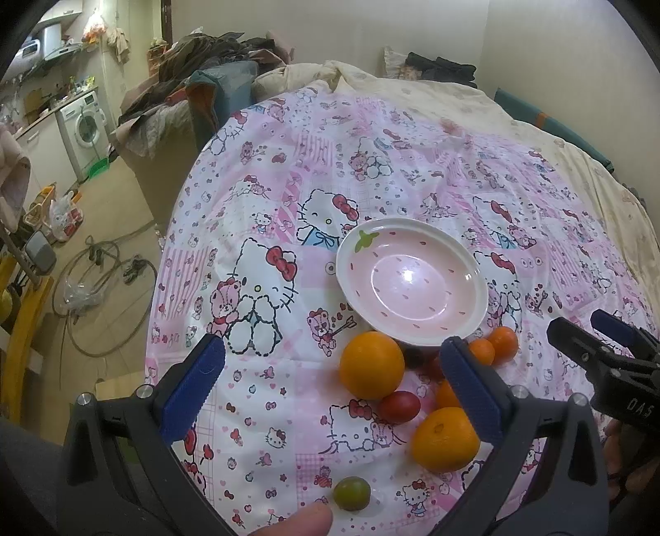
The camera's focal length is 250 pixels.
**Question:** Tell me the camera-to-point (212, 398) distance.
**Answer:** 186 millimetres

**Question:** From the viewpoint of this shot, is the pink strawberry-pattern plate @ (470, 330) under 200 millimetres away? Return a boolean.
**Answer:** false

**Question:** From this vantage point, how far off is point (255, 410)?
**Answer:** 186 millimetres

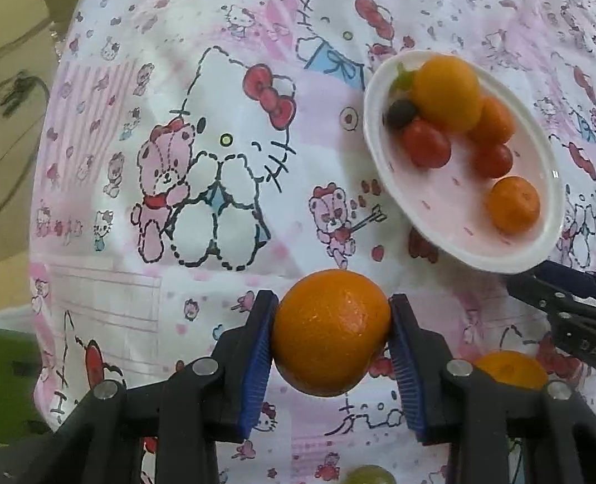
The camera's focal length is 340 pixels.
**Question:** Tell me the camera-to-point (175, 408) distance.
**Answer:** 66 millimetres

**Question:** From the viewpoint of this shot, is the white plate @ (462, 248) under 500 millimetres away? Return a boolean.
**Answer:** true

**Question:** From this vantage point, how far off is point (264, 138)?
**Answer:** 200 millimetres

